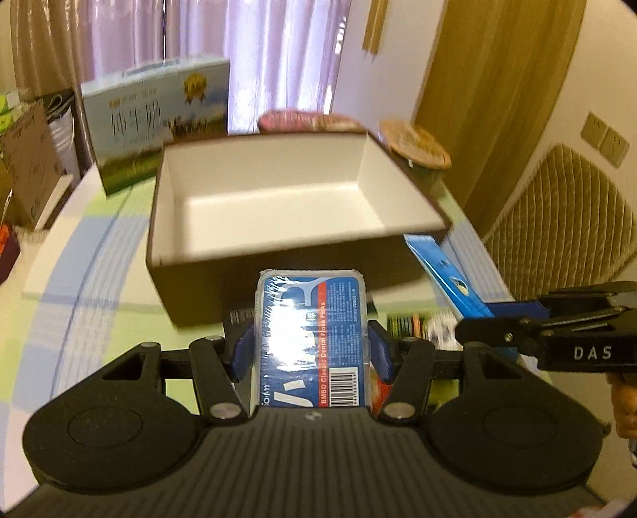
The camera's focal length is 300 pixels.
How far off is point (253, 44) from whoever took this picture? About 109.2 cm
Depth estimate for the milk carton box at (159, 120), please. About 43.6 cm
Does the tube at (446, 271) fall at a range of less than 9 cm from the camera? No
